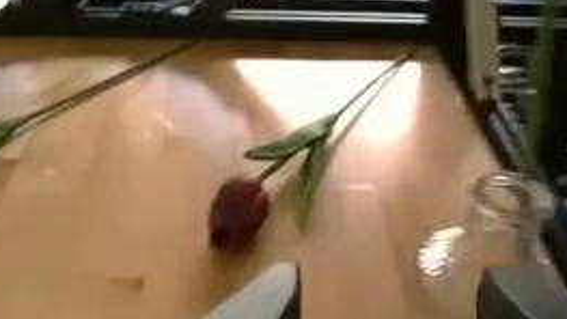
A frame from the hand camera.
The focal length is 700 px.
Let's figure out how wide the maroon tulip at (238, 214) is.
0.034 meters.
depth of the maroon tulip at (238, 214)
0.401 meters.
